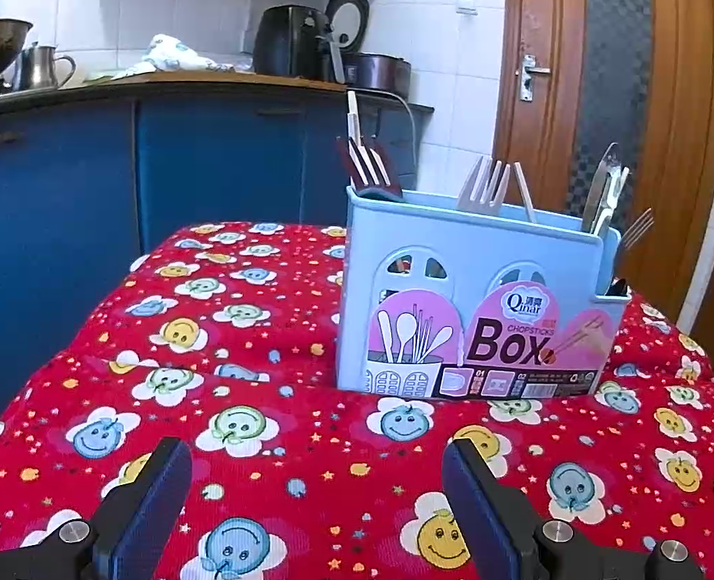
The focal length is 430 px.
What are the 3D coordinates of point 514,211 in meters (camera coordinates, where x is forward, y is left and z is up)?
(0.275, -0.106, 0.054)

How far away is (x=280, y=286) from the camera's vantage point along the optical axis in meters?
0.364

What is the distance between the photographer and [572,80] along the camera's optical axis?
49.93 inches

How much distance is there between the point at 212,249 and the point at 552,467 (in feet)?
1.244

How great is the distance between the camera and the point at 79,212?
559mm

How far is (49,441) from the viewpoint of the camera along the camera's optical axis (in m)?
0.170

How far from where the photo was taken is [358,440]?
0.673 feet

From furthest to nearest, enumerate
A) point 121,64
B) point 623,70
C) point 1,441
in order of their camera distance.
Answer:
1. point 623,70
2. point 121,64
3. point 1,441

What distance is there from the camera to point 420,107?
4.982 feet

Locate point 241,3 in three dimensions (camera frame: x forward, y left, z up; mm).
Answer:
(1241, 377, 1022)

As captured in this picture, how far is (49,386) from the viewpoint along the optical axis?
0.668 feet

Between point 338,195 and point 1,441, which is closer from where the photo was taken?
point 1,441

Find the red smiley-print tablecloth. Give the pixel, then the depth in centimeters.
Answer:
[331,551], 14.6 centimeters

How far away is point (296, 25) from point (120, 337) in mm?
1191

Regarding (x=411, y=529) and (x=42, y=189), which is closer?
(x=411, y=529)

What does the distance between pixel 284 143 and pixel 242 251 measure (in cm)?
58.0

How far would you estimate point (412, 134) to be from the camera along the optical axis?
60.54 inches

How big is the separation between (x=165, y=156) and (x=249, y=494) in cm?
66.7
